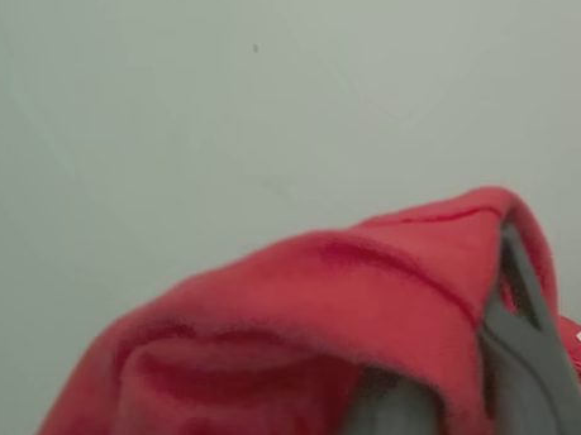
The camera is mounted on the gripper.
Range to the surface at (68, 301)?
Approx. 81.2 centimeters
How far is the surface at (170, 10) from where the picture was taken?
Approx. 71.3 centimeters
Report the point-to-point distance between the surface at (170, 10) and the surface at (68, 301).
Approx. 35.4 centimeters
